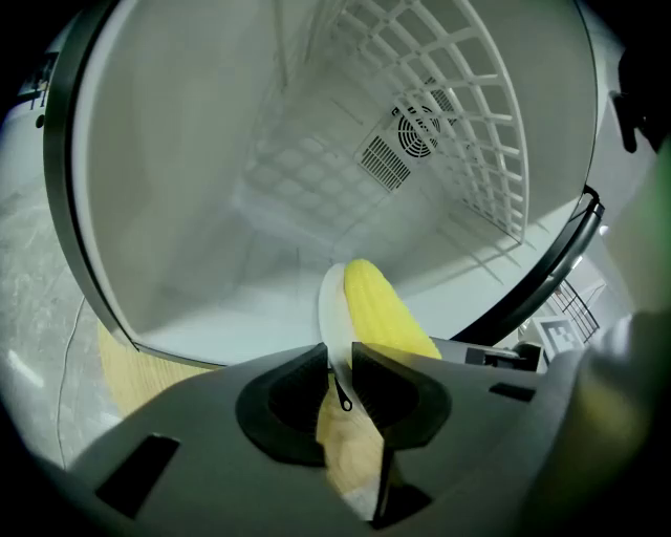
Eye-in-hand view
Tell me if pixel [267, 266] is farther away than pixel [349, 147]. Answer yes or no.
no
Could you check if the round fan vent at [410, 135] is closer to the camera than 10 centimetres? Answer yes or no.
no
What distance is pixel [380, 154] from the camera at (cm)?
20.5 centimetres
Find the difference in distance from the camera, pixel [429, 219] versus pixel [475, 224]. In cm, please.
6.8 centimetres
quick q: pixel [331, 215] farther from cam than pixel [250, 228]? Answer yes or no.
yes
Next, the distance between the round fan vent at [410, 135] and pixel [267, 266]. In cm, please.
26.4 centimetres
